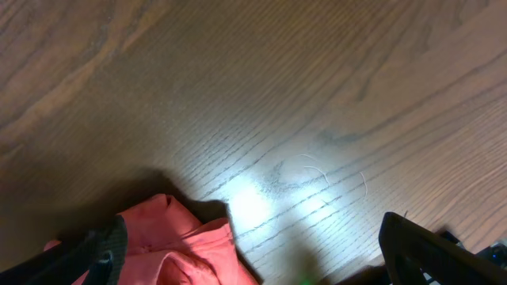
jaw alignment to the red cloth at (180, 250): 7.4 cm left and 14.2 cm down
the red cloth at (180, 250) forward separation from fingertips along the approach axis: 12.2 cm
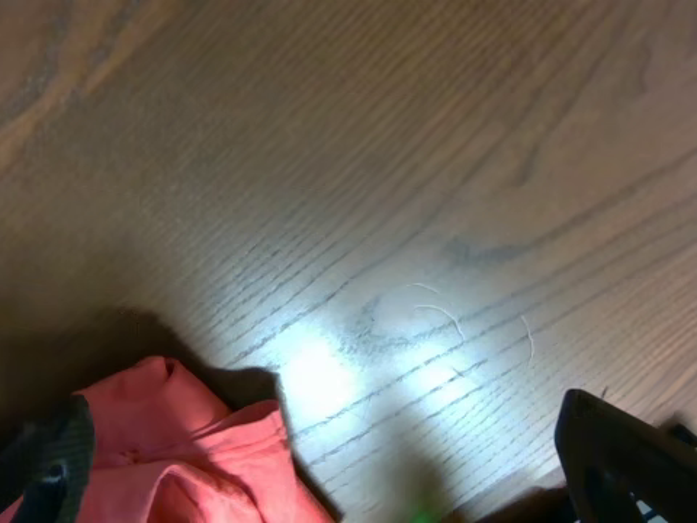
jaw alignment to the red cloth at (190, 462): 7.4 cm left and 14.3 cm down
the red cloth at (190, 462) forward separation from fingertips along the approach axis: 12.1 cm
